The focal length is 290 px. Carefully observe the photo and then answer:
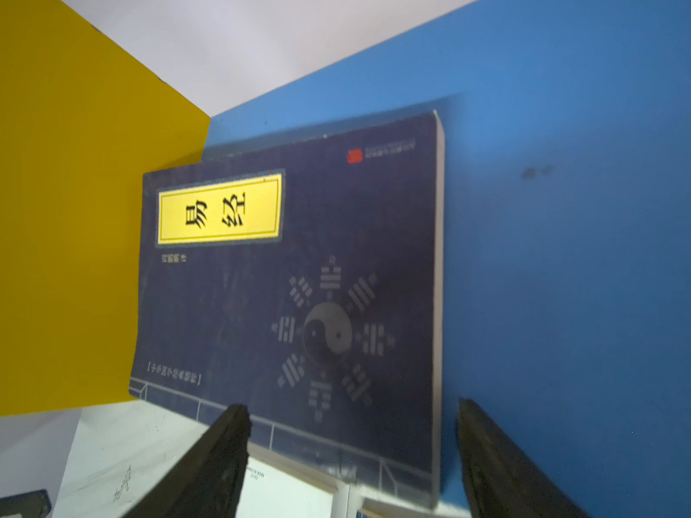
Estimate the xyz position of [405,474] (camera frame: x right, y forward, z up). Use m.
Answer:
(0.019, 0.094, -0.064)

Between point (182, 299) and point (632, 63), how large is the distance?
22.3 cm

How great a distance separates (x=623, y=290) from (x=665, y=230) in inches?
0.80

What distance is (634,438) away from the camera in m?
0.078

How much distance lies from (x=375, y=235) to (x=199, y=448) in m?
0.083

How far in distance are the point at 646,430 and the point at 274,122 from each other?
0.703ft

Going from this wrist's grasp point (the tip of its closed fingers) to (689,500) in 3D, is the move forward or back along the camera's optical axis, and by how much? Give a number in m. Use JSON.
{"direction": "back", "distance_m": 0.024}

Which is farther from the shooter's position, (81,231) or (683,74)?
(81,231)

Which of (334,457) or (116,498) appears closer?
(334,457)

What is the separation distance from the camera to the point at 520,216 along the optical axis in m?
0.104

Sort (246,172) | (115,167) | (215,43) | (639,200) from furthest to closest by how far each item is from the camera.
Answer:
1. (215,43)
2. (115,167)
3. (246,172)
4. (639,200)

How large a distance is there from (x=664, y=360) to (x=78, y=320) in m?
0.247

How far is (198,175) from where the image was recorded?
17.2 cm

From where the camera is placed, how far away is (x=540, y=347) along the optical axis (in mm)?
92

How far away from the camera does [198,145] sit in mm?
226

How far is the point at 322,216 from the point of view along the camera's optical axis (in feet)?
0.427

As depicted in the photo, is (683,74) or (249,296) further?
(249,296)

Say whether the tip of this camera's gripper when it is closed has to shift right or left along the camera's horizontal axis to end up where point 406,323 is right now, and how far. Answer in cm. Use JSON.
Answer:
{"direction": "right", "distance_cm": 2.2}

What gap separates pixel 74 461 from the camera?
1.541 feet

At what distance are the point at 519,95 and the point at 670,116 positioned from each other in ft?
0.150

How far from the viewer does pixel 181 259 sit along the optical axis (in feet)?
0.566

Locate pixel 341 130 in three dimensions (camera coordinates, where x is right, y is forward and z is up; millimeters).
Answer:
(-2, 159, 67)

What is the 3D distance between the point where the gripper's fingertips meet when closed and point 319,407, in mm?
21

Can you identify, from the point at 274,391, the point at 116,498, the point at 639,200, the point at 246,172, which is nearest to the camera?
the point at 639,200

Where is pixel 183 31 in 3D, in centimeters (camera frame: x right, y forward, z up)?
(-15.8, 27.8, 20.8)

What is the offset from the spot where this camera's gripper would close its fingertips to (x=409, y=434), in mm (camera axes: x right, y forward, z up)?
(21, 0, -6)

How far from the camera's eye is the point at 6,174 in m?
0.139
